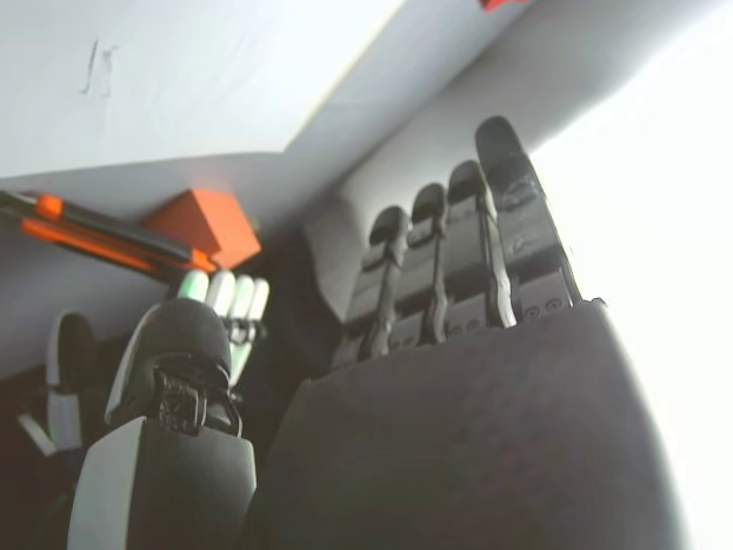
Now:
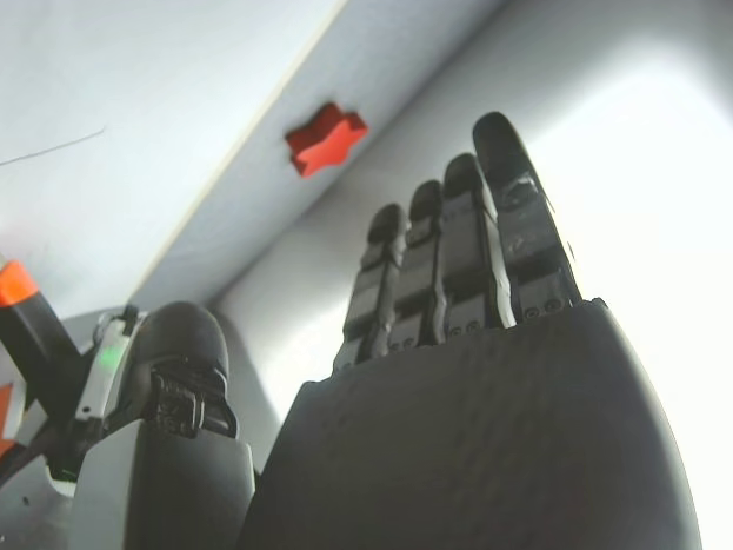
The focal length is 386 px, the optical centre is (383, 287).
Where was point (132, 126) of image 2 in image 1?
out of view
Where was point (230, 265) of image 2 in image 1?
[367, 135]
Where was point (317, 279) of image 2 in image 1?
[452, 158]
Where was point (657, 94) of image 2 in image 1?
out of view
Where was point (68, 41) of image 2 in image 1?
out of view
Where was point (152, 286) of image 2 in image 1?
[304, 139]
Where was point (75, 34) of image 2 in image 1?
out of view
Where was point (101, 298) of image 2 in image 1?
[266, 137]
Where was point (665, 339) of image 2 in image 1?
out of view
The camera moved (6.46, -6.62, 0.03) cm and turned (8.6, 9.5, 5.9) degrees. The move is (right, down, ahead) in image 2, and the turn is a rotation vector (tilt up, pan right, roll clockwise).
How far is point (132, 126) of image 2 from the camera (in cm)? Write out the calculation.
Same point in image 1: out of view, so can't triangulate
Estimated depth ≈ 16.3 cm
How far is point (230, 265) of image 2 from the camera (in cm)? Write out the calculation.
Same point in image 1: (367, 135)
Lens distortion: small
Corrected for the turn = (367, 135) rotated by (-8.6, -9.5, -5.9) degrees = (292, 202)
Parallax in y = 202 − 265 = -63 px
Pixels from centre = 202 − 287 = -85 px
Depth = (focal length × move down − pixels from centre × move ahead) / parallax = (386 × (-6.62) − (-85) × 0.03) / (-63) = (-2555.32 − (-2.55)) / (-63) = -2552.77 / (-63) = 40.5 cm
